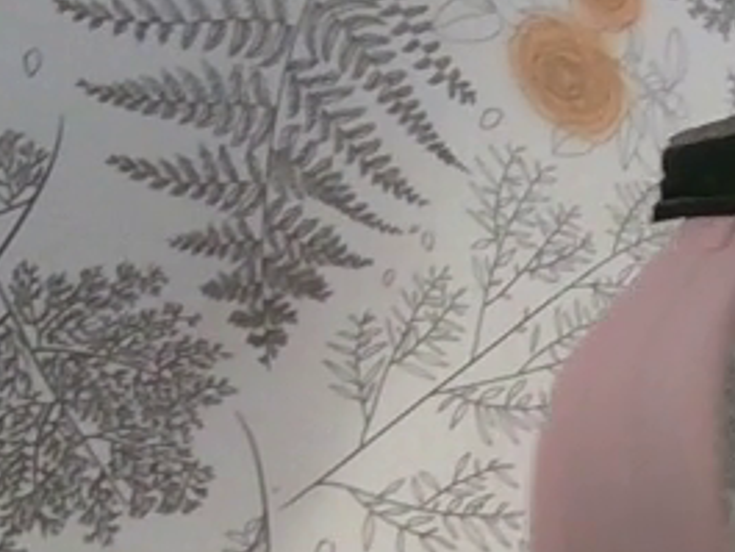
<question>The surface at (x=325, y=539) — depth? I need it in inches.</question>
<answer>10.4 inches</answer>
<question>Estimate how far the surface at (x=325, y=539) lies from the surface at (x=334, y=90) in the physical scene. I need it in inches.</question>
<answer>4.5 inches</answer>
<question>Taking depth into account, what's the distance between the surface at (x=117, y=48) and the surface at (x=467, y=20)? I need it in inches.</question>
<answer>3.9 inches</answer>
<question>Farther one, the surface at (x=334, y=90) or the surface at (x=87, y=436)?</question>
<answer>the surface at (x=334, y=90)</answer>
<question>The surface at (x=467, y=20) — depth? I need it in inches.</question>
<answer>13.6 inches</answer>
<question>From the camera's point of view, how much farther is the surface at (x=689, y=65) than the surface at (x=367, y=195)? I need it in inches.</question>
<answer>3.1 inches</answer>
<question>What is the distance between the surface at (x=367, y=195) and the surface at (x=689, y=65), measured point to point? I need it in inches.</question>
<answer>5.4 inches</answer>
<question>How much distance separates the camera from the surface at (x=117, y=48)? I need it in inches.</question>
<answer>11.4 inches</answer>
